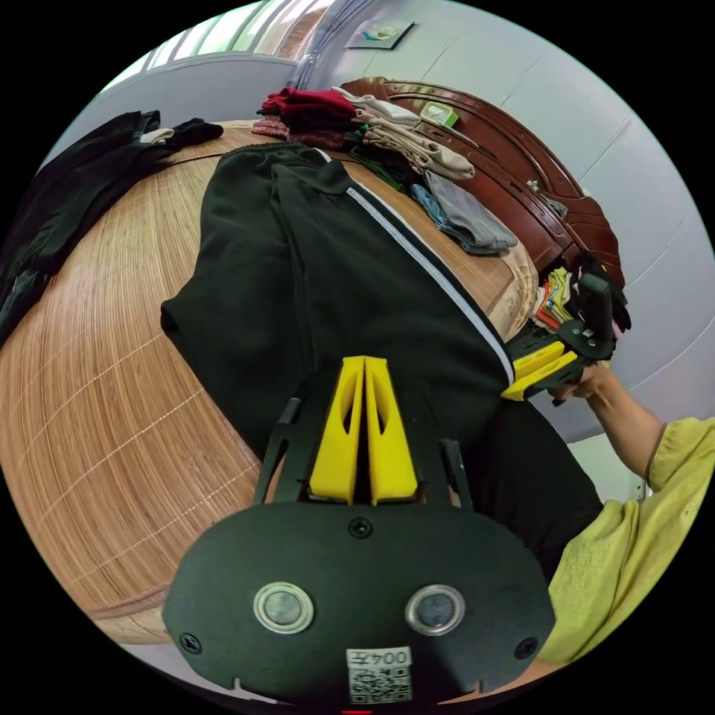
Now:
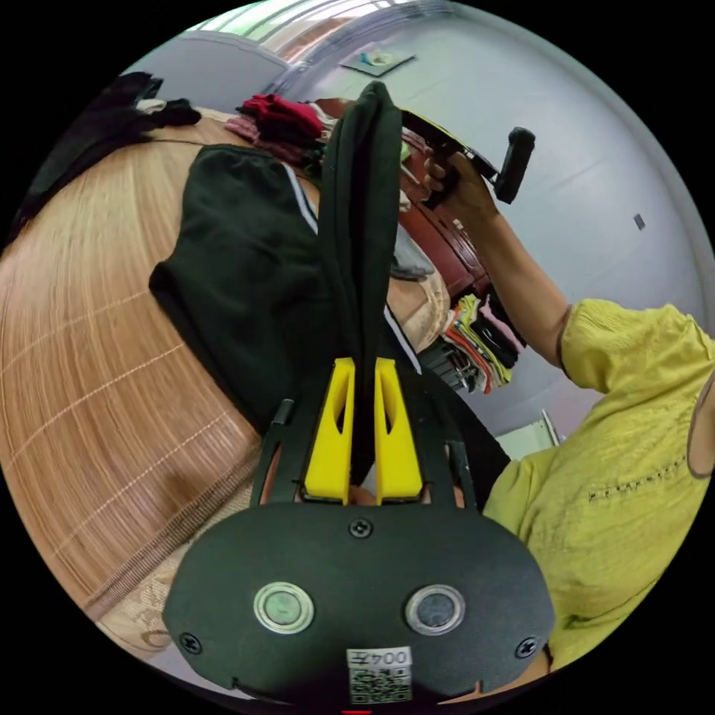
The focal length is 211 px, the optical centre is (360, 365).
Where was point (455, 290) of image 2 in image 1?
[543, 263]
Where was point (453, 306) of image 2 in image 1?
[542, 282]
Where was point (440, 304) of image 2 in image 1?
[528, 282]
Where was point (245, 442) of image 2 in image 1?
hidden
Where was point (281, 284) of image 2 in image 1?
[314, 294]
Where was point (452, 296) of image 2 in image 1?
[540, 271]
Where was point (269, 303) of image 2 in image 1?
[299, 323]
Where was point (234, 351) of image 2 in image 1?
[250, 398]
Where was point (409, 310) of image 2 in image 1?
[493, 291]
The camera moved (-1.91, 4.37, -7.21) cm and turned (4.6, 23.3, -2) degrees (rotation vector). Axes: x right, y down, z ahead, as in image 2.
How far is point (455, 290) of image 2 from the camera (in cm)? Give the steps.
Match in image 1: (543, 263)
Lens distortion: too large to triangulate
Depth by eye ≈ 113.9 cm
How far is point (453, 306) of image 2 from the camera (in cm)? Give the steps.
Match in image 1: (542, 282)
Lens distortion: too large to triangulate
Depth by eye ≈ 119.0 cm
